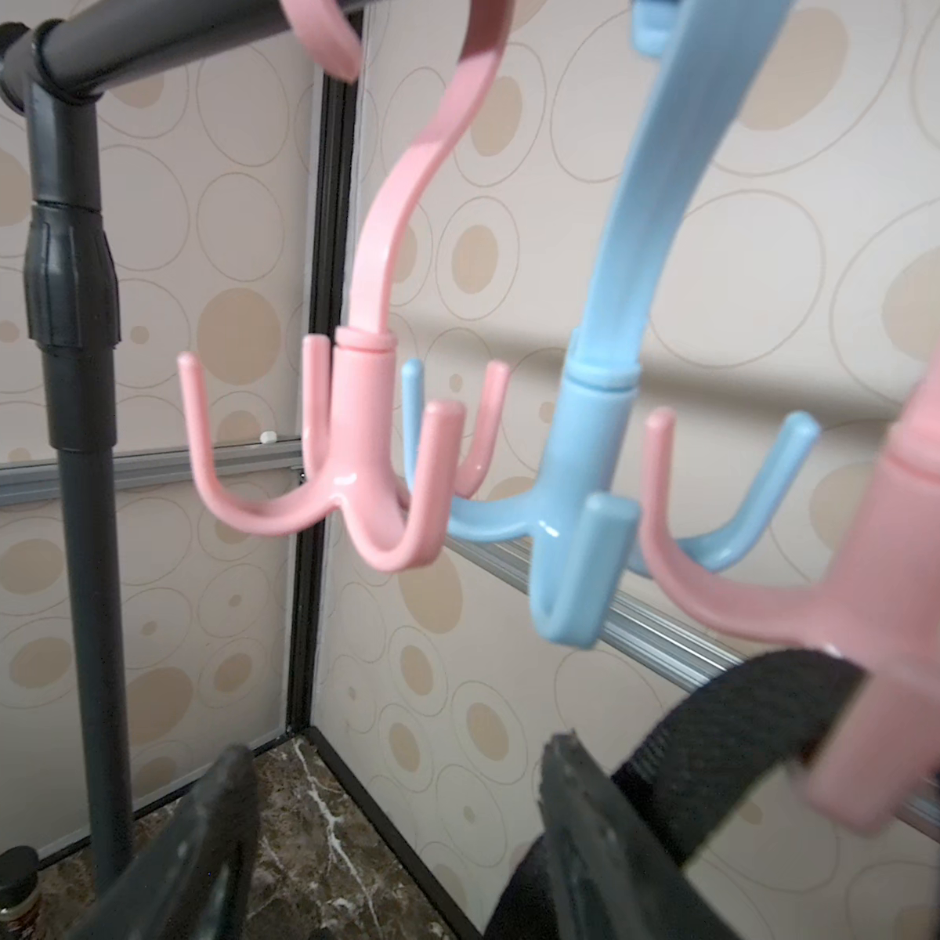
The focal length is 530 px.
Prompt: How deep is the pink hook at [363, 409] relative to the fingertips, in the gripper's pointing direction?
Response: ~1.3 inches

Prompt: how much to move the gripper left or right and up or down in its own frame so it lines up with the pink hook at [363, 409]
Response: Left by 0.3 inches, up by 2.0 inches

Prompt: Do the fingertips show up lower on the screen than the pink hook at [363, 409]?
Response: Yep

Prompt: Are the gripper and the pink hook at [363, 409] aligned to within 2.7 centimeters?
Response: Nope

